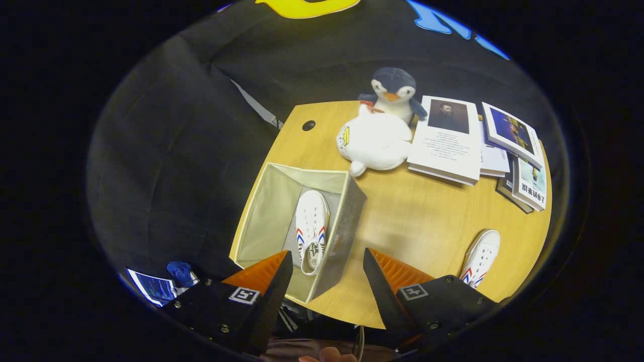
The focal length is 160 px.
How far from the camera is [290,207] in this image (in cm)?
46.0

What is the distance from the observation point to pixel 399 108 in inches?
13.39

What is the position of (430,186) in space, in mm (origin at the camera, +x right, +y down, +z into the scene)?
(257, -2, 355)

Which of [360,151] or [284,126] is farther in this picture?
[284,126]

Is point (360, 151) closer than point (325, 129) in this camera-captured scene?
Yes

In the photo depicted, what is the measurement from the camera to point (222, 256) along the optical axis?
0.868m

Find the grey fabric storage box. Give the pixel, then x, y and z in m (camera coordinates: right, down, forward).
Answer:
(347, 221), at (0.037, 0.070, 0.291)

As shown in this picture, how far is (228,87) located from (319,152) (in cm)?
75.3

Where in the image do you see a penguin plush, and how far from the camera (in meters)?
(395,93), 0.288 meters

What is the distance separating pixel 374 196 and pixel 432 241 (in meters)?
0.199

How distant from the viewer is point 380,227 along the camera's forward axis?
1.230 feet

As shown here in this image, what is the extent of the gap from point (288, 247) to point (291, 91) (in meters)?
0.782

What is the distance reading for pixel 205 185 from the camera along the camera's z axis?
743 mm

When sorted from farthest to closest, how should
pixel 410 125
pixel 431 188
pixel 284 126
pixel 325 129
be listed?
1. pixel 284 126
2. pixel 325 129
3. pixel 410 125
4. pixel 431 188

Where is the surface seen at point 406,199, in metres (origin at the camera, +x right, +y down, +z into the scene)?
(0.193, 0.034, 0.372)

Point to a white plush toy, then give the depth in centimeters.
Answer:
[374, 142], 34.8 centimeters

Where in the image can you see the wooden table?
[407, 216]

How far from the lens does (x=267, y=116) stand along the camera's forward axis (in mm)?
1014

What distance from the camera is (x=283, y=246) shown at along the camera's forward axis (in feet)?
1.479

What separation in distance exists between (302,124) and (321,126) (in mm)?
105

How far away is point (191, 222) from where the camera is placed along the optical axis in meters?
0.680
